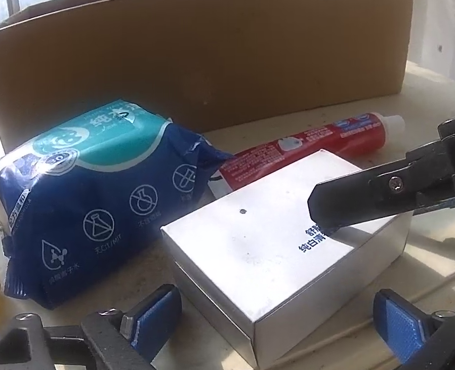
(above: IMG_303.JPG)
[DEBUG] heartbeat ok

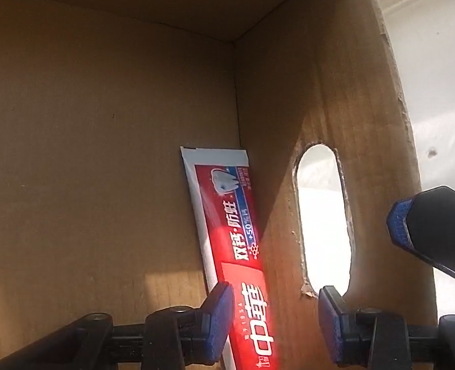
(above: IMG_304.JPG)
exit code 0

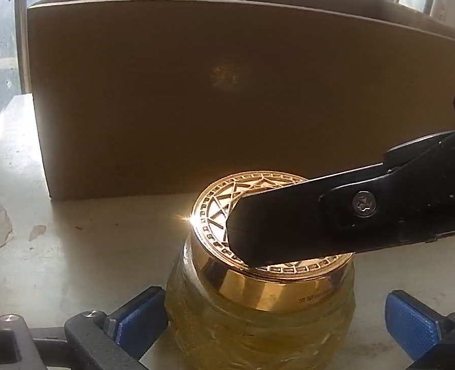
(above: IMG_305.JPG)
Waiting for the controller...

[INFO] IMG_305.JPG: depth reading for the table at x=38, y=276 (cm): 18.8
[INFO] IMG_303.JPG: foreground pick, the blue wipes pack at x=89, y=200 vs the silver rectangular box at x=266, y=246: silver rectangular box
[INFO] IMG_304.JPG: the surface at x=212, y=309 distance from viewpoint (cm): 11.2
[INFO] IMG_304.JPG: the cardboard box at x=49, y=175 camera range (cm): 15.1
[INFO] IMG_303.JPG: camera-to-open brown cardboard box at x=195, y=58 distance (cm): 27.1
